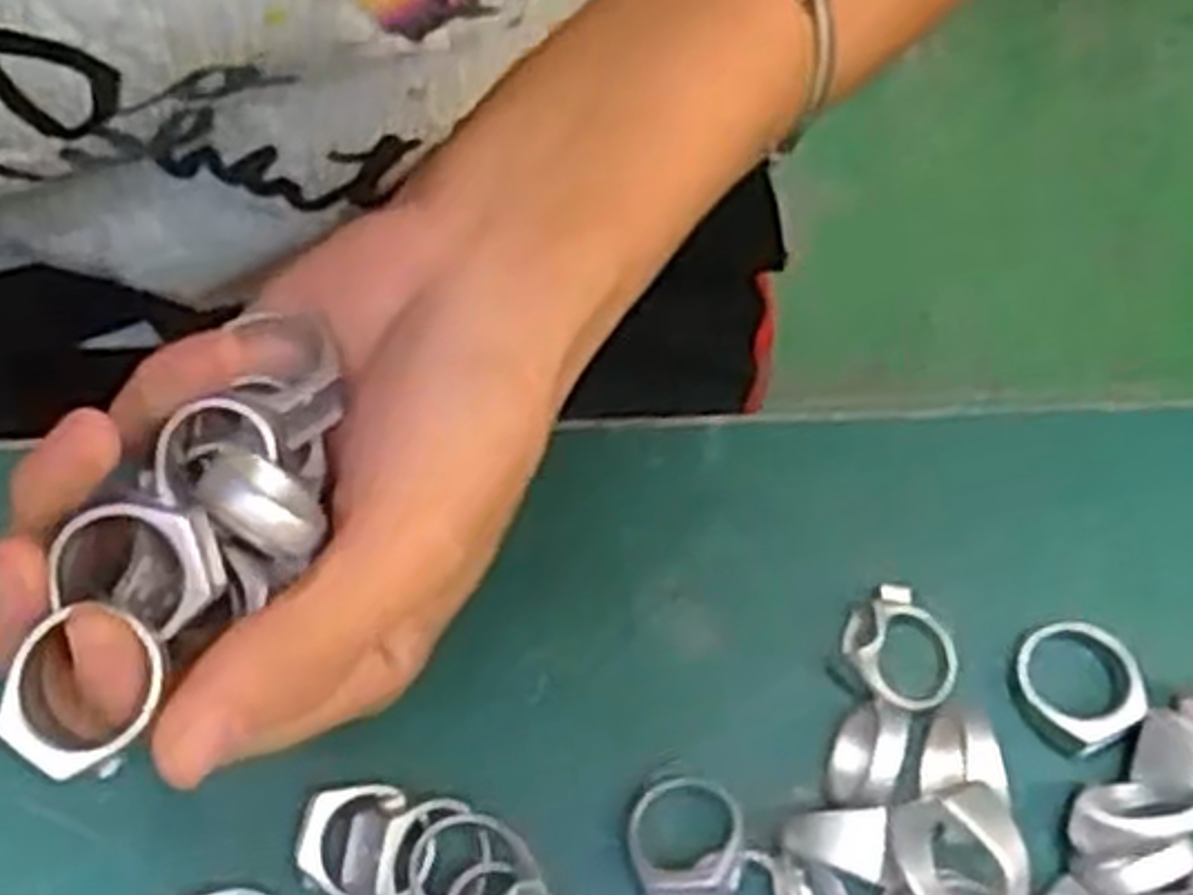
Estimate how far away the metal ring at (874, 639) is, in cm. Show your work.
Endpoints: (855, 606), (944, 701)
Real size ≈ 2.6 cm
Size in pixels = √((944 − 855)² + (701 − 606)²) = 130 px
Focal length ≈ 1550 px
Distance from the camera = focal length × real size ÷ size in pixels = 1550 × 2.6 ÷ 130 = 31.0 cm
